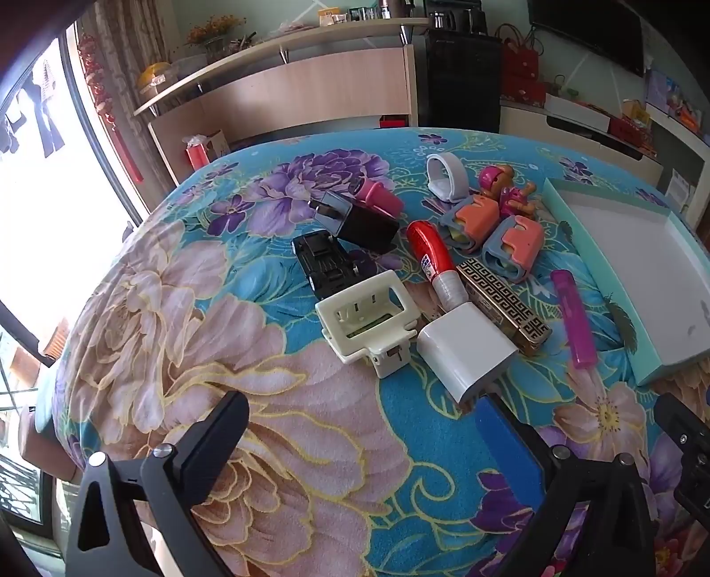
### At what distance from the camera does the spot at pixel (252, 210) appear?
about 0.289 m

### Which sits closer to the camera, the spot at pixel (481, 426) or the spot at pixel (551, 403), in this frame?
the spot at pixel (481, 426)

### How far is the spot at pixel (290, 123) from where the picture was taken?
about 1.251 m

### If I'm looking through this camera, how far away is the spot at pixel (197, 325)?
about 0.194 m

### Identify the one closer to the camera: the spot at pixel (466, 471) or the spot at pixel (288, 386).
the spot at pixel (466, 471)

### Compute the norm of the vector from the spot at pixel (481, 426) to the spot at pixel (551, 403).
about 0.067 m

